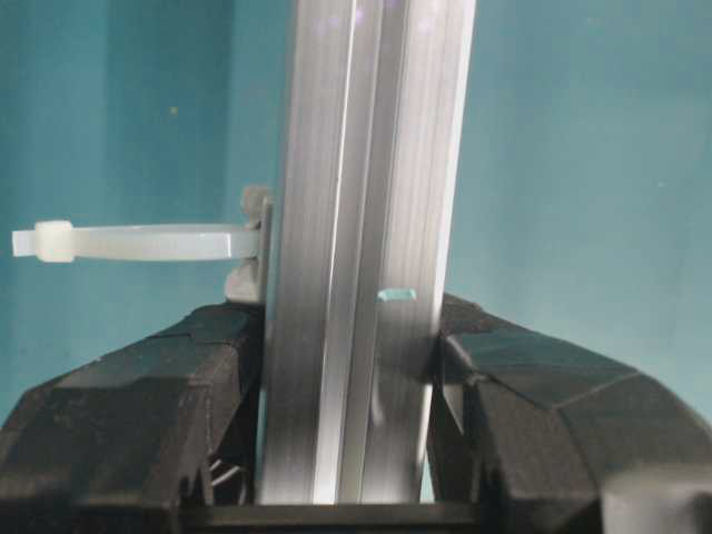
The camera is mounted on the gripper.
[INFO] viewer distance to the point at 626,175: 31.8 cm
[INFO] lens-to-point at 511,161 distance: 32.4 cm
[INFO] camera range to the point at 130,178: 32.1 cm
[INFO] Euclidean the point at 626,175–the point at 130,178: 22.4 cm
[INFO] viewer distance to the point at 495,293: 33.3 cm
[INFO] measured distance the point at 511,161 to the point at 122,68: 18.0 cm
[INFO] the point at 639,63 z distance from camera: 30.6 cm
